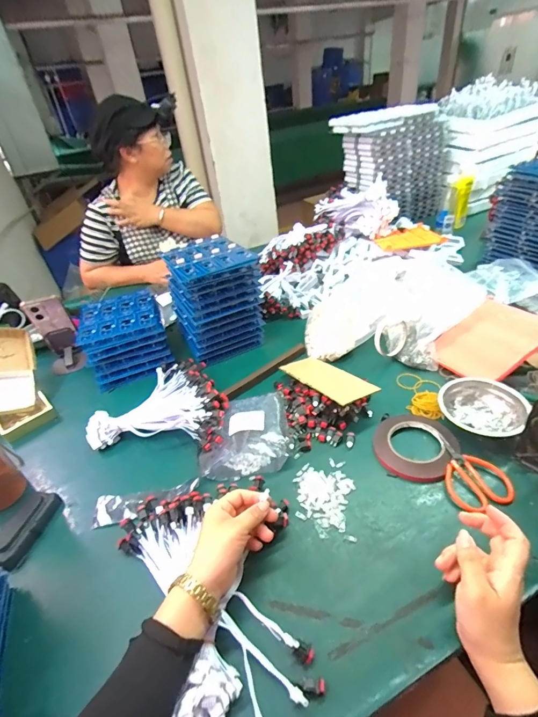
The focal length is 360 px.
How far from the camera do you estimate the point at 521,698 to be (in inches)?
11.95

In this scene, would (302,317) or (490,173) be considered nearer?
(302,317)

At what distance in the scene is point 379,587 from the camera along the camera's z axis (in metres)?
0.413

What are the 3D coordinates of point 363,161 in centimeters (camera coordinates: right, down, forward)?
(35.2, -73.2, 132.5)

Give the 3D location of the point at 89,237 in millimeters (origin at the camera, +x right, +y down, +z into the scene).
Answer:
(-620, -418, 1230)

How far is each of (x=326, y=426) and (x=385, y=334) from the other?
0.313 meters

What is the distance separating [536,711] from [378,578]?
0.524 feet

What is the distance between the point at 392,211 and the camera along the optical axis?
43.37 inches

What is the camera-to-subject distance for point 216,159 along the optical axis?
8.503 ft

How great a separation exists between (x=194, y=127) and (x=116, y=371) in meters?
2.247

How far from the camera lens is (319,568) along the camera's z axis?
1.458ft

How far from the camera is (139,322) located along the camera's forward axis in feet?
2.628

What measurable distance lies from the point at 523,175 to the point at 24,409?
1313mm

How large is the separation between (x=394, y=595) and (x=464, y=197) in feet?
4.508

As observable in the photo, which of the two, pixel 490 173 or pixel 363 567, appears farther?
pixel 490 173

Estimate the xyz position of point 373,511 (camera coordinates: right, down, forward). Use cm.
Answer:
(14.7, 21.4, 49.8)

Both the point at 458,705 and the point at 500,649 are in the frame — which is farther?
the point at 458,705

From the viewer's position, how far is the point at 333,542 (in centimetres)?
46.6

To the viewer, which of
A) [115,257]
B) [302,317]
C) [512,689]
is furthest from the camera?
[115,257]

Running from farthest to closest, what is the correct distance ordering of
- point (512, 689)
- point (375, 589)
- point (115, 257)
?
point (115, 257) > point (375, 589) > point (512, 689)

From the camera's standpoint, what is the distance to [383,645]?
0.370 m

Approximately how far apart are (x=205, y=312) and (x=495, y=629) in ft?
2.192

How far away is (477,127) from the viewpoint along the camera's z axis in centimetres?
138.6
